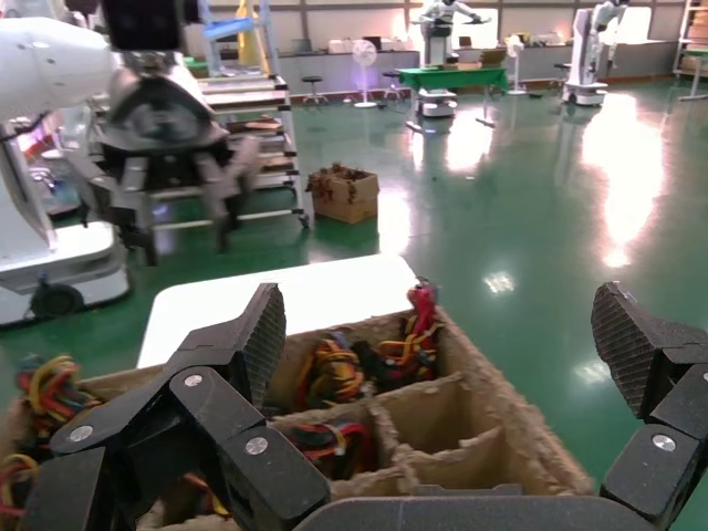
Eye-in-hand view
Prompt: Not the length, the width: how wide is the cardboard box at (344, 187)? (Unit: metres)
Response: Around 0.462m, I'd say.

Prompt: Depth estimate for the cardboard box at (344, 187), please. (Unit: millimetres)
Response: Around 3074mm.

